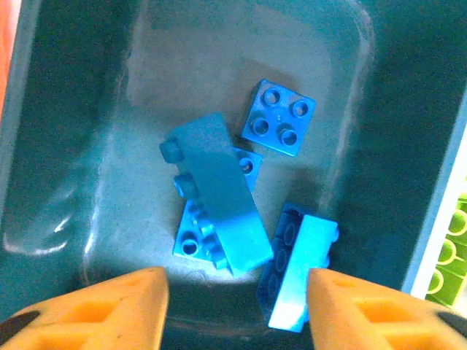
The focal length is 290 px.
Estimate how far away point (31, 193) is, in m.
0.11
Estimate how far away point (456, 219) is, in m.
0.14
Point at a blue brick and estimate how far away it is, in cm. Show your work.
Location: (279, 116)
Edges: (267, 147), (289, 89)
Size in the image = √((289 - 267)² + (147 - 89)²) = 62 px
True size ≈ 3.2 cm
Distance from the camera = focal length × true size / size in the image = 290 × 3.2 / 62 = 15.0 cm
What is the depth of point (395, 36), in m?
0.16
